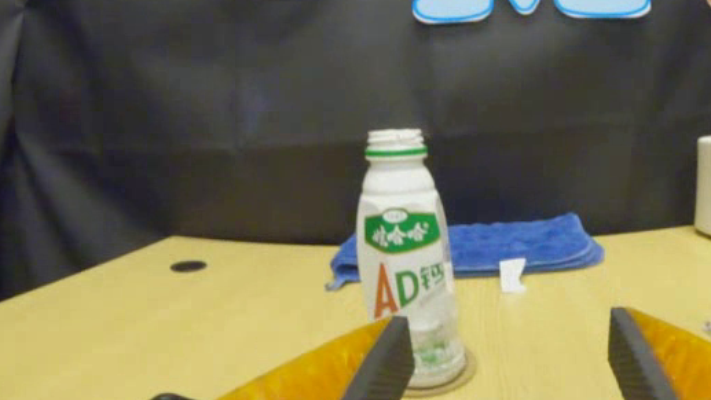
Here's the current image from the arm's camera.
> How far is the spot at pixel (x=702, y=172) from me, looking through this camera?
49.3 cm
> For this image, determine the depth of the round brown coaster at (x=449, y=378).
30.6 cm
> Looking at this photo, what's the depth of the folded blue cloth at (x=499, y=246)?
55.0 cm
